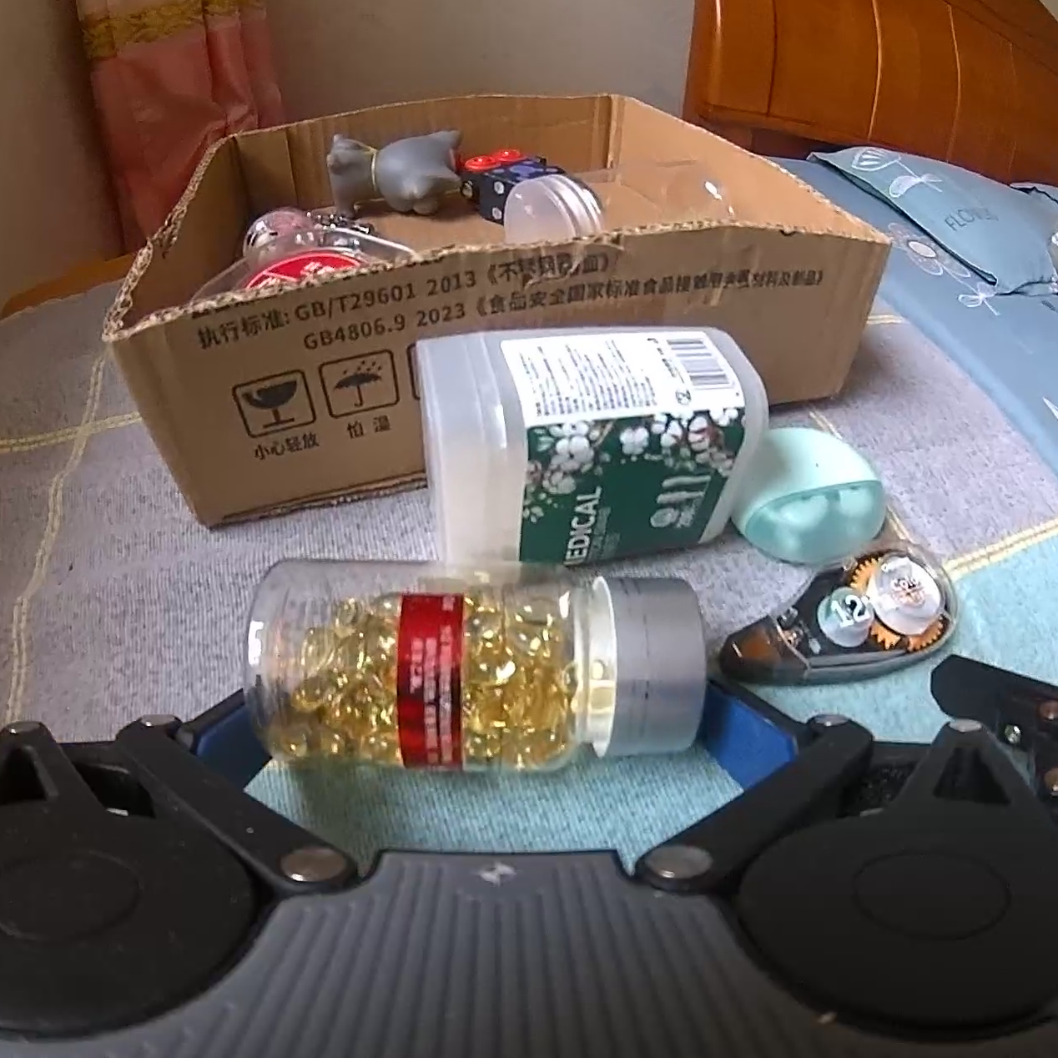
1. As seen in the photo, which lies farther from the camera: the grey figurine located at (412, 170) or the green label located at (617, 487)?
The grey figurine.
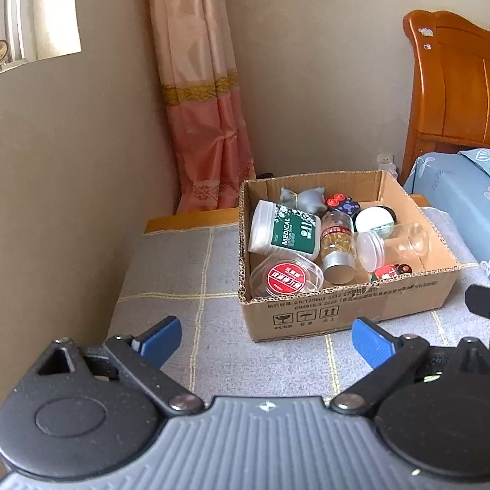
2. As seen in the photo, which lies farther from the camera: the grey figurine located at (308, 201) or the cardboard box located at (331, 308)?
The grey figurine.
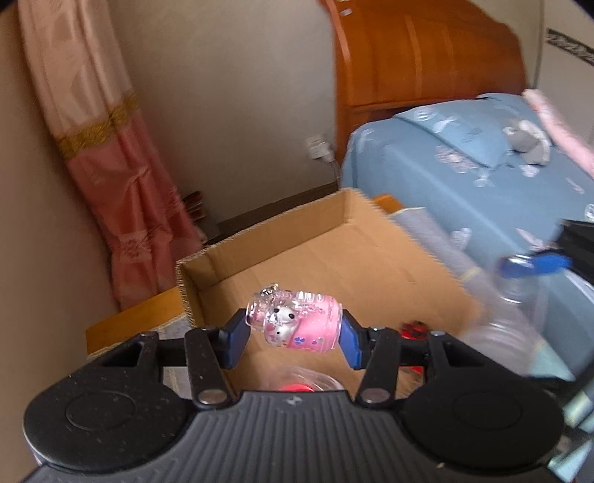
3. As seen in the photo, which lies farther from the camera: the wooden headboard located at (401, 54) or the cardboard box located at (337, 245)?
The wooden headboard.
